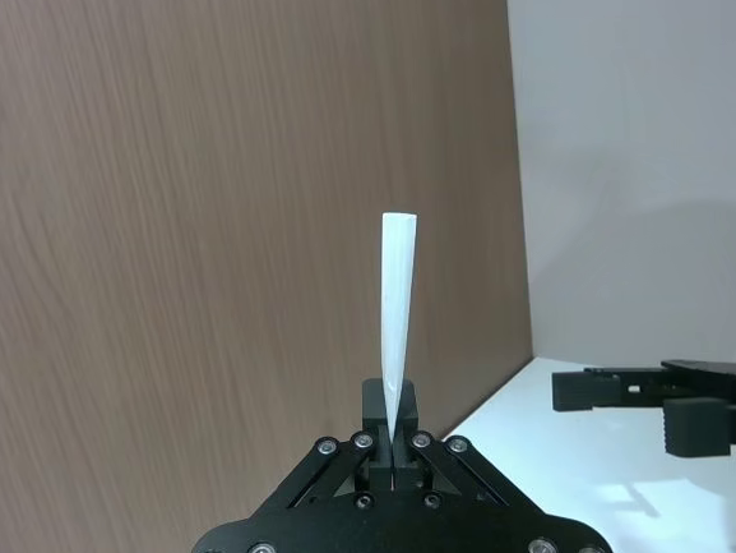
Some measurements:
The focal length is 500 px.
Q1. What's the straight distance from the spot at pixel [357, 192] over to the spot at pixel [279, 229]?
a: 393 millimetres b: 53 millimetres c: 201 millimetres d: 103 millimetres
A1. d

Q2. i need the depth for the spot at pixel [271, 98]
a: 419 millimetres b: 854 millimetres
A2. a

Q3. Give the depth of the spot at pixel [342, 487] relative to the camera.
a: 310 millimetres b: 146 millimetres
A3. b

Q4. the spot at pixel [279, 229] further from lens than the spot at pixel [591, 258]
a: Yes b: No
A4. b

